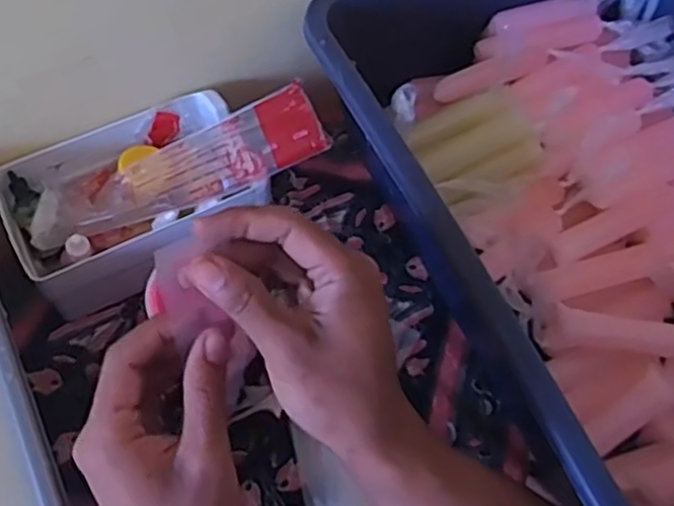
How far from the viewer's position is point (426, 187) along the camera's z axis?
0.498 meters

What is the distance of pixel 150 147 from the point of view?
59.1 cm

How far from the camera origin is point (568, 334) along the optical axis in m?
0.572

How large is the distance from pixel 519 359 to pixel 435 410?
14.1cm

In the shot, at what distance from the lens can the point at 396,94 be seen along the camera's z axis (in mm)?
516

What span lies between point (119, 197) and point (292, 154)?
0.146 m

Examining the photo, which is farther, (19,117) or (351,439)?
(19,117)

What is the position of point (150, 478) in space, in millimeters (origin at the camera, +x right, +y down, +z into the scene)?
(-87, 105, 340)

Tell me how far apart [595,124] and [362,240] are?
21.2 centimetres

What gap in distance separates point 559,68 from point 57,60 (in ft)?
1.373

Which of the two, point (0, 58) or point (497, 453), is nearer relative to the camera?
point (0, 58)

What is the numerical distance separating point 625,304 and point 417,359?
0.556 ft

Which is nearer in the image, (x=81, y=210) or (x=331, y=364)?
(x=331, y=364)

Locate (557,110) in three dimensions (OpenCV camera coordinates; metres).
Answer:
(0.181, -0.118, 0.615)

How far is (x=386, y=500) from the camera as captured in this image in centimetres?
38.2

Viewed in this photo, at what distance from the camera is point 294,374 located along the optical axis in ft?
1.144

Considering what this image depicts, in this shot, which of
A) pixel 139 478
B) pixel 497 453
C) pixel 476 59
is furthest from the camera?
pixel 476 59

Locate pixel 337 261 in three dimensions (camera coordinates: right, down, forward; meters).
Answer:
(0.000, 0.004, 0.359)

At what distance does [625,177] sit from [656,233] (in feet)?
0.165

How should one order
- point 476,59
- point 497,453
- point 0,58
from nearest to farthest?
point 0,58 → point 497,453 → point 476,59

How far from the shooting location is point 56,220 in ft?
1.836

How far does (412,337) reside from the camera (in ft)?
1.932

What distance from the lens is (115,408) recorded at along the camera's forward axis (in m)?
0.350
